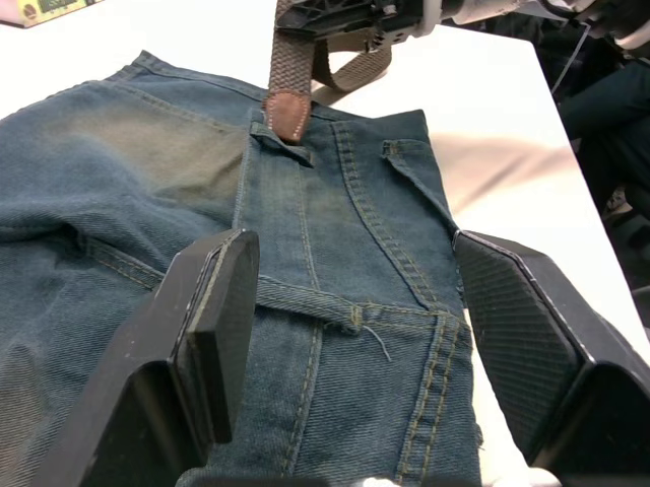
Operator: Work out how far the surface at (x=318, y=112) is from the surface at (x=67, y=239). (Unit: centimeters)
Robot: 21.0 centimeters
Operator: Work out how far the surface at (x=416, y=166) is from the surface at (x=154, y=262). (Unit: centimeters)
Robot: 19.4 centimeters
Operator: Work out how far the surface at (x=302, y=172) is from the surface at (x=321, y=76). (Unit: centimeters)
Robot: 10.2 centimeters
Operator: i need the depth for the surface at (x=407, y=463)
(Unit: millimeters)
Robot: 145 millimeters
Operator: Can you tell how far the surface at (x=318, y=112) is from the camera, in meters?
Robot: 0.335 meters
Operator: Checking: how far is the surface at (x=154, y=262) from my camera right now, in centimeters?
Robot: 20.8 centimeters
